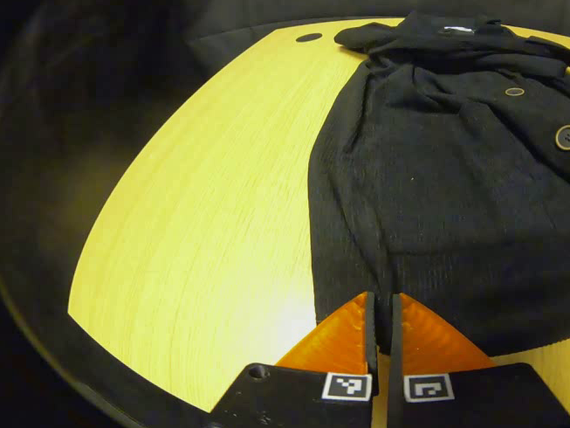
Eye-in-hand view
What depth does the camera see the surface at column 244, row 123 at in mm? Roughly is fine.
280 millimetres.
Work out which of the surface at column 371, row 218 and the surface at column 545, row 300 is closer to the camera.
The surface at column 545, row 300.
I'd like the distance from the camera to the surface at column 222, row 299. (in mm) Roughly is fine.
169 millimetres.
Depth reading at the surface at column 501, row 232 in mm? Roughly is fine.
116 millimetres.
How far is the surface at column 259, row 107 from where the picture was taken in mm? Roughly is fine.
294 millimetres.
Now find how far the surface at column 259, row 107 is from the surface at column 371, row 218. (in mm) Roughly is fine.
213 millimetres.
